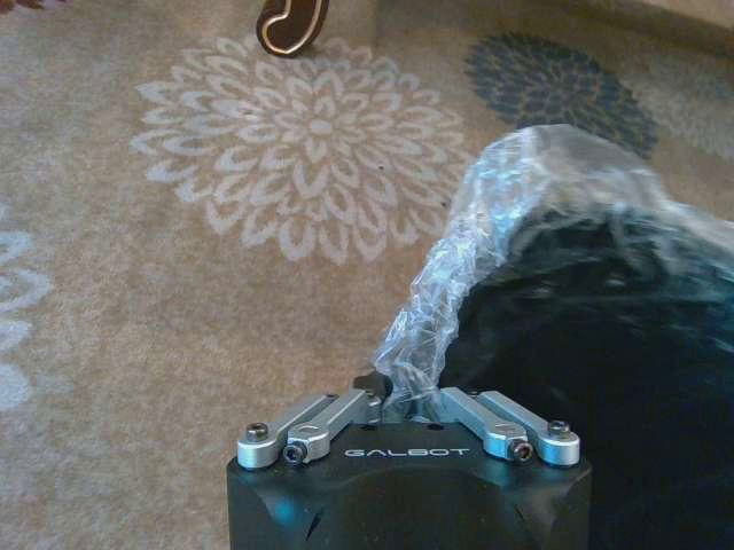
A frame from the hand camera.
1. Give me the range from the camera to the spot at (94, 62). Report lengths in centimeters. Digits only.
57.7
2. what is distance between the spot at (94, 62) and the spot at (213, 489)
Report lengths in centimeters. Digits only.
55.0
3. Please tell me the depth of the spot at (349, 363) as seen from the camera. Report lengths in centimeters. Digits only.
44.1
